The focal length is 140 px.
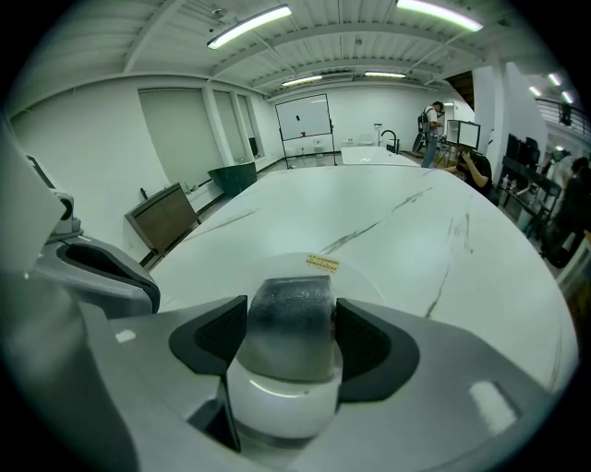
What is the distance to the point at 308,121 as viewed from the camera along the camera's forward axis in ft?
8.726

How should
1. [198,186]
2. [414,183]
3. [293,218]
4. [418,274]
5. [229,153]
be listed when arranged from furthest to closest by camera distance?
[229,153], [198,186], [414,183], [293,218], [418,274]

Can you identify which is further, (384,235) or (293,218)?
(293,218)

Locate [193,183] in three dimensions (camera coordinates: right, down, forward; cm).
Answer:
(-200.4, -95.0, 235.1)

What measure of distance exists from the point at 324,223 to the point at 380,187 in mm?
193

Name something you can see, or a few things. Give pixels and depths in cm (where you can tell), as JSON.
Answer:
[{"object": "table", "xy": [434, 221]}, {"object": "white plate", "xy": [355, 281], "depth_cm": 12.1}]

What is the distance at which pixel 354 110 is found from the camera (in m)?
3.518

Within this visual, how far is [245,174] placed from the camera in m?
2.730

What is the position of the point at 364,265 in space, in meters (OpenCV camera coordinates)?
(0.077, 0.038, 0.141)

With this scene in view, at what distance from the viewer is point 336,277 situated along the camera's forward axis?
12.9 cm

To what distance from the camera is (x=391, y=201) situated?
0.235 m

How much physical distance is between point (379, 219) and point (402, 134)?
5940 mm

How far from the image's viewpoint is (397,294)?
0.107 metres

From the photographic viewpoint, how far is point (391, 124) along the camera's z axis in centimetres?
342.1

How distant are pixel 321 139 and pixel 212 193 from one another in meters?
3.799

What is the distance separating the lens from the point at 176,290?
0.152 m

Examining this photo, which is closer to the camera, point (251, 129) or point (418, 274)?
point (418, 274)

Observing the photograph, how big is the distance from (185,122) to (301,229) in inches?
136.20
